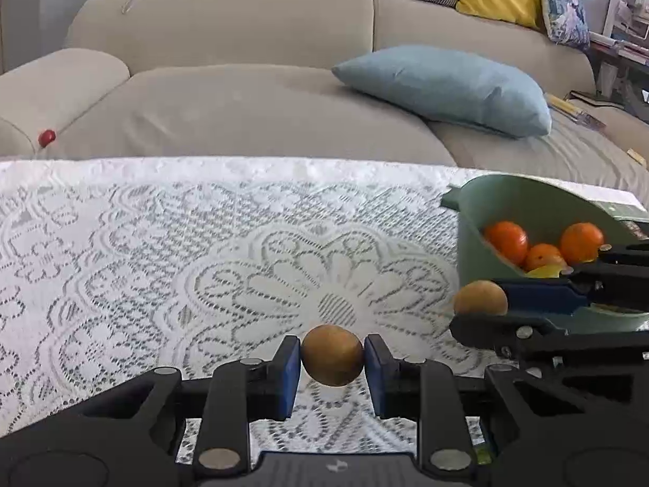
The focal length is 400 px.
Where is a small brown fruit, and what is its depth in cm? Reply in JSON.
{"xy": [332, 351], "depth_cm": 14.1}
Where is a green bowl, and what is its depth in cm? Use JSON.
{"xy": [544, 209], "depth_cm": 35.9}
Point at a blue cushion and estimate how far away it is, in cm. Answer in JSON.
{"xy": [455, 86], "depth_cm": 69.0}
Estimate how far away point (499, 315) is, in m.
0.17
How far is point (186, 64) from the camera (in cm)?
101.2
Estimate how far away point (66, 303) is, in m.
0.26
